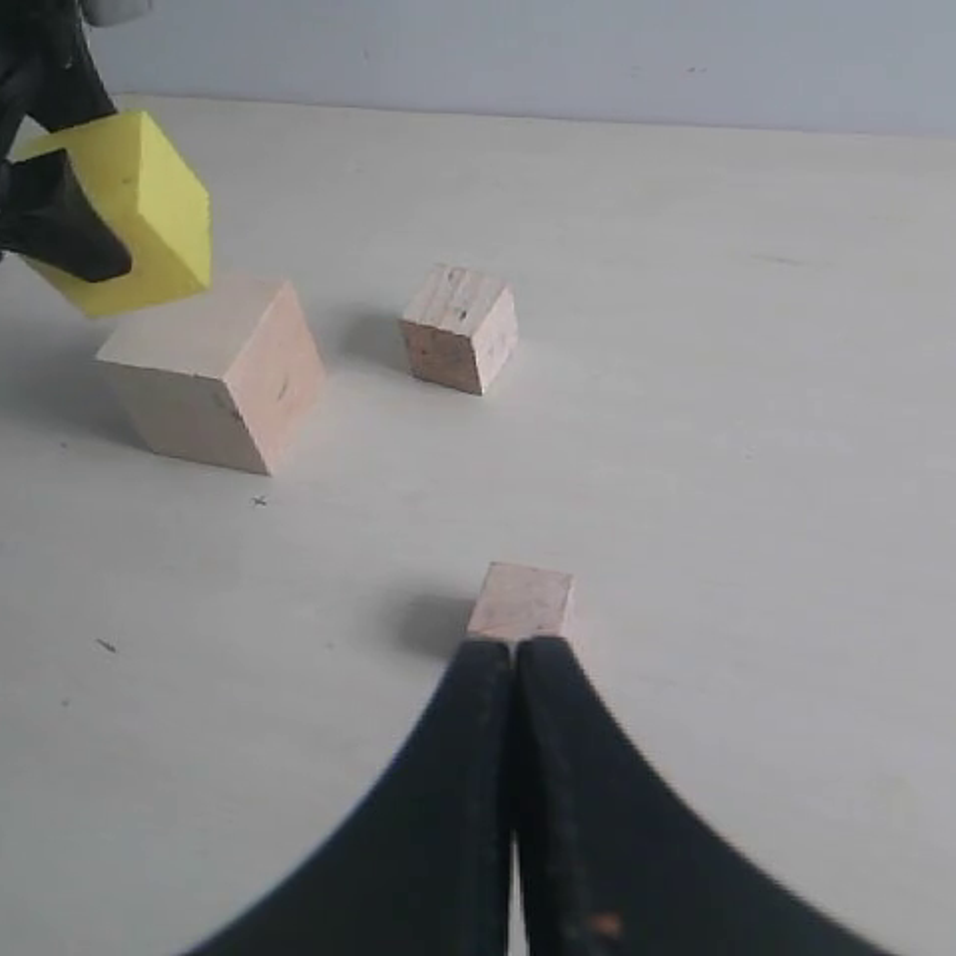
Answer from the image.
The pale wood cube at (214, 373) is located 16 in from the end effector's fingertips.
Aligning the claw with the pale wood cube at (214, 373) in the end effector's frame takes 6 in to the left and 3 in down.
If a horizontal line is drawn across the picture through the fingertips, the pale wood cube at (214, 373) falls above it.
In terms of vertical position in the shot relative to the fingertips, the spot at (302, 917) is further down.
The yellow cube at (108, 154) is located 13 in from the end effector's fingertips.
